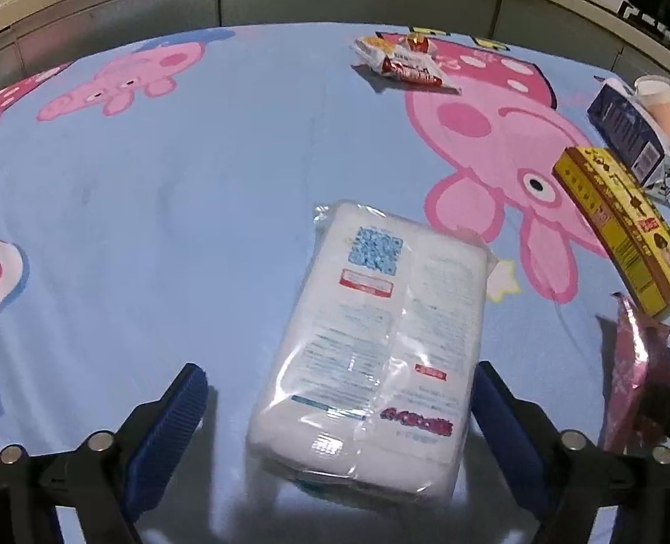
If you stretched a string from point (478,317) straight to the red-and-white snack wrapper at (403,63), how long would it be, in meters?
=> approximately 0.225 m
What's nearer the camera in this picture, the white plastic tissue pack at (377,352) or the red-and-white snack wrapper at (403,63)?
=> the white plastic tissue pack
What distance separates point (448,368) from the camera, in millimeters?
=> approximately 101 mm
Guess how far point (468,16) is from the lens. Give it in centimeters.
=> approximately 73.2 cm
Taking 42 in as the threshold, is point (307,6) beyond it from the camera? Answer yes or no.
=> no
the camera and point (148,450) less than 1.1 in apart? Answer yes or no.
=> no
